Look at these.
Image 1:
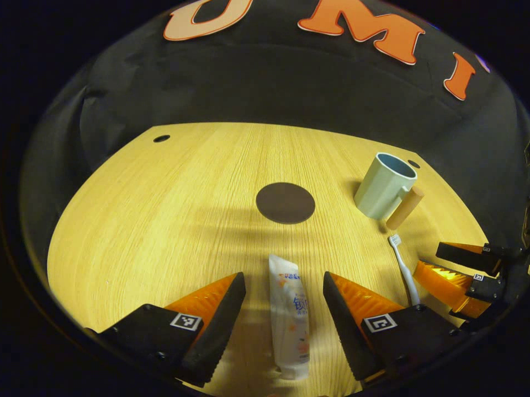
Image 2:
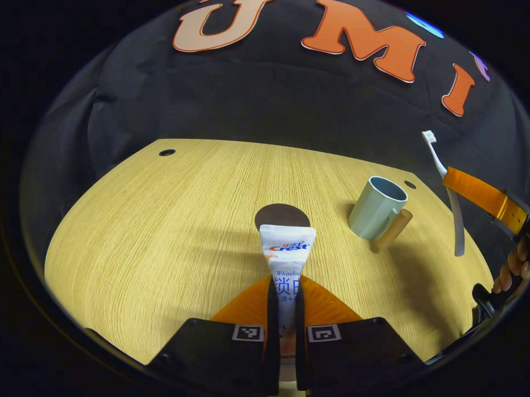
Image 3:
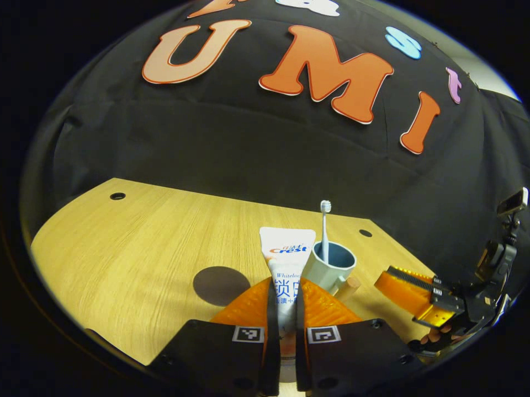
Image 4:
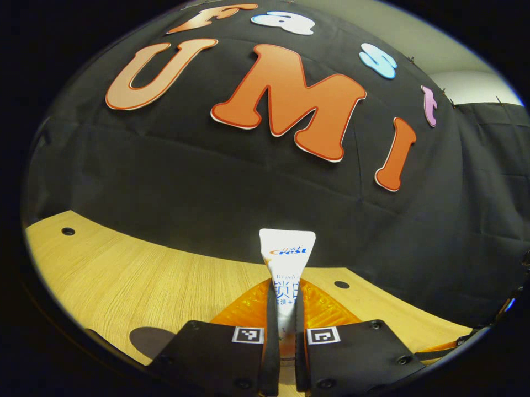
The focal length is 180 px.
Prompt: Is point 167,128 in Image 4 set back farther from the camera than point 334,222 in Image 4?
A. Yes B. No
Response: B

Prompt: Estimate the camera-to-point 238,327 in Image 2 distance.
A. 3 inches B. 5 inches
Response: A

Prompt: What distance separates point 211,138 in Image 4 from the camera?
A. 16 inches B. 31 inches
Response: A

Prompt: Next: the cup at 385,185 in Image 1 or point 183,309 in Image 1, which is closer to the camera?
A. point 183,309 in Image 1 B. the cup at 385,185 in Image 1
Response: A

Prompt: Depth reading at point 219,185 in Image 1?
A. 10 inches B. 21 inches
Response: A

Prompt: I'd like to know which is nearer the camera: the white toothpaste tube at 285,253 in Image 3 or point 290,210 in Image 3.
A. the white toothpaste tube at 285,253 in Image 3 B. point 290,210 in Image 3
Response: A

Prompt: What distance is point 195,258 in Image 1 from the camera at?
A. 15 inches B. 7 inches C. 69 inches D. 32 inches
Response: B

